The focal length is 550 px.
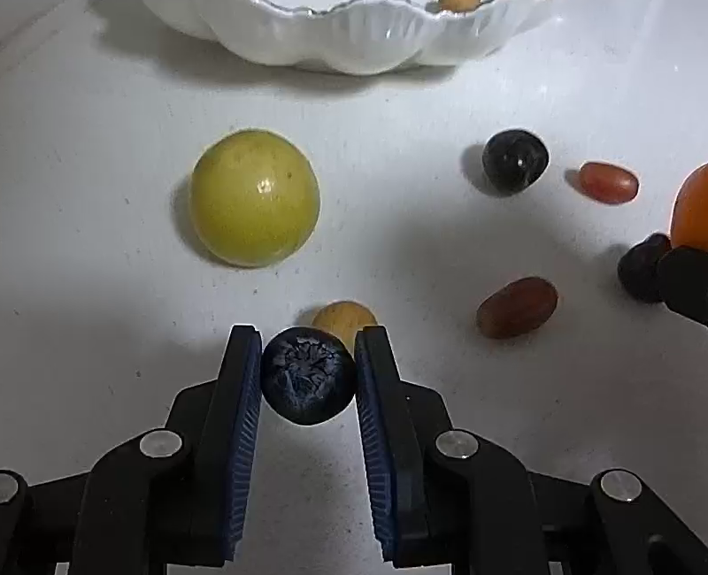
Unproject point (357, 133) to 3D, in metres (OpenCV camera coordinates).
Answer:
(0.002, -0.071, 0.244)

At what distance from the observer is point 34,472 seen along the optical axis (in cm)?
14.9

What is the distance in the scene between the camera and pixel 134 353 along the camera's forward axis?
6.97 inches

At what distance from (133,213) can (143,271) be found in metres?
0.030

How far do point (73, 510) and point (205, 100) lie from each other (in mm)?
225

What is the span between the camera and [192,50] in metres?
0.273

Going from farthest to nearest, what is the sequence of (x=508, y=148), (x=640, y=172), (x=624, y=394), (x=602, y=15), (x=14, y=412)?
(x=602, y=15)
(x=640, y=172)
(x=508, y=148)
(x=624, y=394)
(x=14, y=412)

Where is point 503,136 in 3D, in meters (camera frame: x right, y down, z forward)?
(0.064, -0.062, 0.219)

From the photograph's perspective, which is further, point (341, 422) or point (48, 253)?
point (48, 253)

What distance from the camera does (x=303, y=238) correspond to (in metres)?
0.192

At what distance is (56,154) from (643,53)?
0.368 metres

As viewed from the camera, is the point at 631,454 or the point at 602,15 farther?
the point at 602,15

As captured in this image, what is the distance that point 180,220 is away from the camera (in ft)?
0.685

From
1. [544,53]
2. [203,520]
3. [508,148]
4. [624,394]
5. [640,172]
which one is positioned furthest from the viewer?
[544,53]

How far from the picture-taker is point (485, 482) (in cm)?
7.3

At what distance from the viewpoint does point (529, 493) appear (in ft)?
0.230

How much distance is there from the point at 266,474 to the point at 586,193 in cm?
18.2

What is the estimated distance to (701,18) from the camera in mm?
362

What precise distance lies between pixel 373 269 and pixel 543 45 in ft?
0.668

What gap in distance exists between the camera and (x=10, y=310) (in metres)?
0.179

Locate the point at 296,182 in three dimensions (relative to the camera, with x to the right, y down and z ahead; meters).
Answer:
(-0.019, -0.035, 0.179)
